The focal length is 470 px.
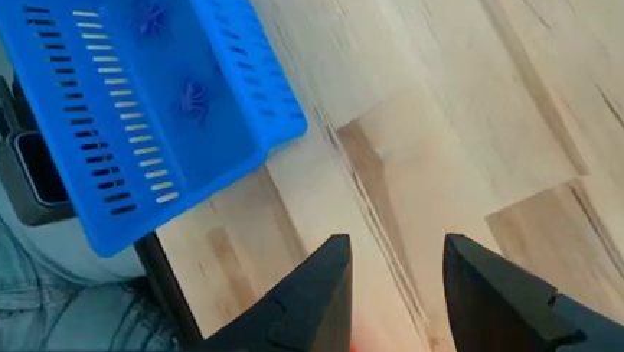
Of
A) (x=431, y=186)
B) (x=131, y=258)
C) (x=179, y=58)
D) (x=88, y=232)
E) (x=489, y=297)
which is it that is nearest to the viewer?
(x=489, y=297)

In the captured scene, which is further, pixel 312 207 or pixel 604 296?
pixel 312 207

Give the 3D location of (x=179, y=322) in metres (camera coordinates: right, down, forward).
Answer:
(-0.080, 0.089, 0.294)

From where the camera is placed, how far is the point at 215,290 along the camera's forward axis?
0.903ft

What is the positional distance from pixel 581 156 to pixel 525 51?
1.79 inches

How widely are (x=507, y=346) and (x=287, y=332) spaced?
0.034 metres

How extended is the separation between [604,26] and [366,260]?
5.45 inches

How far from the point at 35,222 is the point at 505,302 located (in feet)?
0.852

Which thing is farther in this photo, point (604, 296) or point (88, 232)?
point (88, 232)

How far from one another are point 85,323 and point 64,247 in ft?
0.392

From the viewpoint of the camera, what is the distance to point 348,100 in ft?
0.702

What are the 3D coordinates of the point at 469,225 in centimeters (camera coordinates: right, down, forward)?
(6.7, 2.1, 19.4)

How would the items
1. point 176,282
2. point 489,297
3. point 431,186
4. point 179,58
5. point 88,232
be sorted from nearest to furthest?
1. point 489,297
2. point 431,186
3. point 88,232
4. point 179,58
5. point 176,282

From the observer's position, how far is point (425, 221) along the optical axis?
0.204 m

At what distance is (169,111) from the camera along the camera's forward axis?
268mm

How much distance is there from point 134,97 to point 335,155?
0.126 metres

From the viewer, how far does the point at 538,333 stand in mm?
60

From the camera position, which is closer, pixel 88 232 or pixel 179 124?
pixel 88 232

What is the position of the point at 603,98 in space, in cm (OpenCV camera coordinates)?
(10.7, -2.8, 16.0)

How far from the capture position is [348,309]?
3.50 inches

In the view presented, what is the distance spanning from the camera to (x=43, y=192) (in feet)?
0.835

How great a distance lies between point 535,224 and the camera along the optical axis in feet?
0.589

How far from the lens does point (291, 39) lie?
224mm
